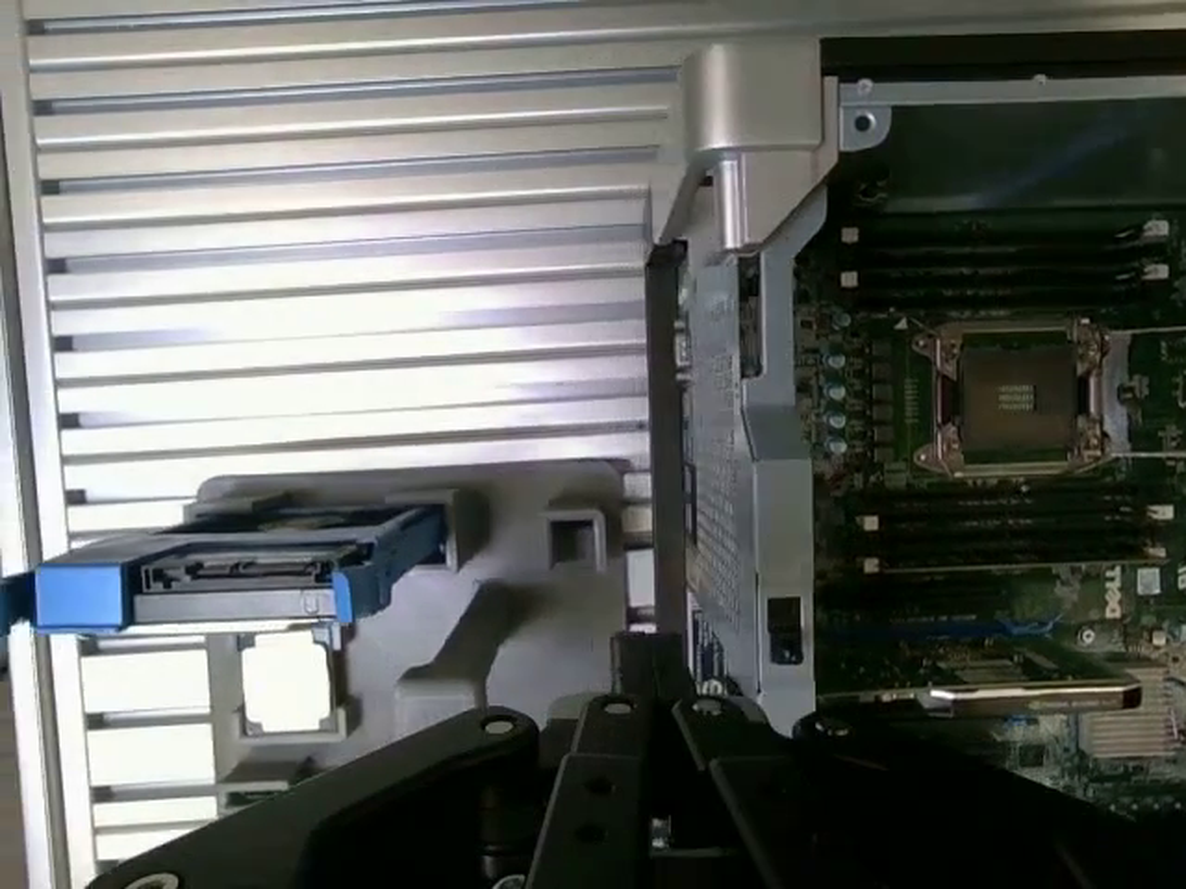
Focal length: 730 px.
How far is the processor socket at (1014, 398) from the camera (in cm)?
35.2
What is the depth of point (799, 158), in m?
0.208
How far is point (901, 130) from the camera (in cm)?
24.0
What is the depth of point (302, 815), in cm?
8.6
